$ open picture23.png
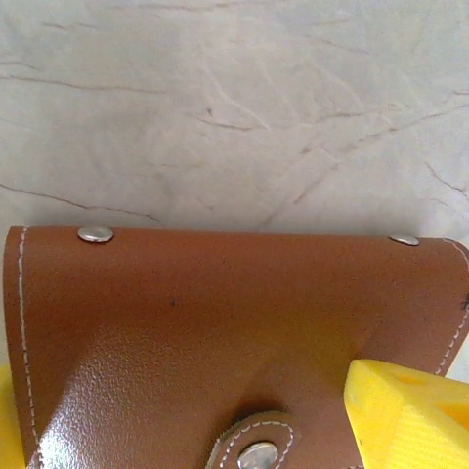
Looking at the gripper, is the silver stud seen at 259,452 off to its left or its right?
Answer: Hmm, right.
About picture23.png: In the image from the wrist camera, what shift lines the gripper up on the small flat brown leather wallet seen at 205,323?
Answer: Needs 0.2 cm to the right and 2.3 cm up to point at the small flat brown leather wallet seen at 205,323.
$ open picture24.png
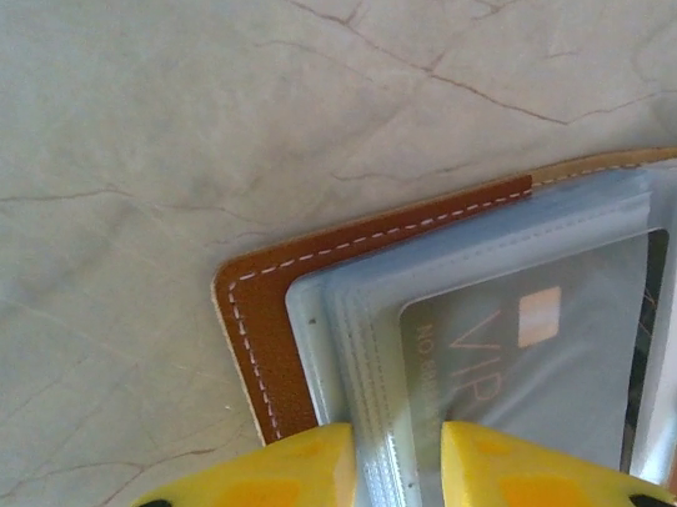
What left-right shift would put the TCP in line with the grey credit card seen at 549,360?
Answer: Roughly 2.9 cm to the right for the grey credit card seen at 549,360.
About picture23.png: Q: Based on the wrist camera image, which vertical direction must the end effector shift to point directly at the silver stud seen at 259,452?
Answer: The gripper should go down.
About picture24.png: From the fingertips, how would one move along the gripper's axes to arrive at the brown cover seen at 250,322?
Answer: It needs 2.3 cm to the left, 3.0 cm up and 0.2 cm back.
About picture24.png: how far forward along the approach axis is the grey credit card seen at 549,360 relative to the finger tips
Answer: It's 0.7 cm.
